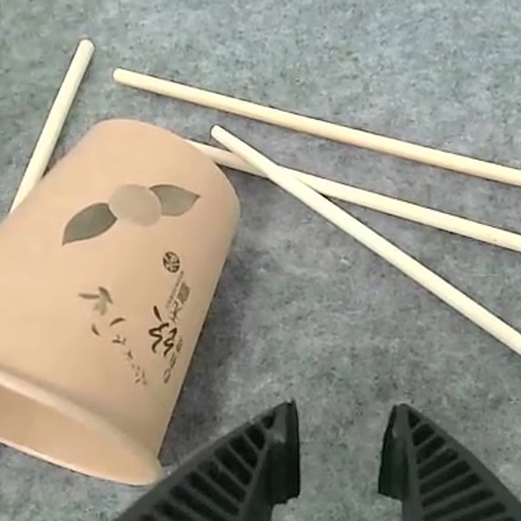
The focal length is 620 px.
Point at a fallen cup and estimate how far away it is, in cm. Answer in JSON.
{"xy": [89, 329], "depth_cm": 14.3}
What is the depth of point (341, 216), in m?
0.22
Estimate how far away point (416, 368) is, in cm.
19.8
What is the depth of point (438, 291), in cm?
20.7
